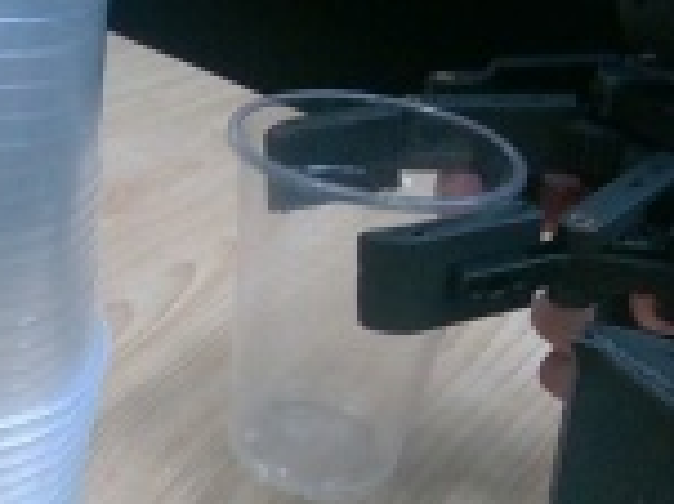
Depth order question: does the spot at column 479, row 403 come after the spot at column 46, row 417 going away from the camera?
yep
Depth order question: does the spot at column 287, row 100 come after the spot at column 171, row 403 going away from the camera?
nope
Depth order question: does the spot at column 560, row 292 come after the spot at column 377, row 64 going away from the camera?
nope
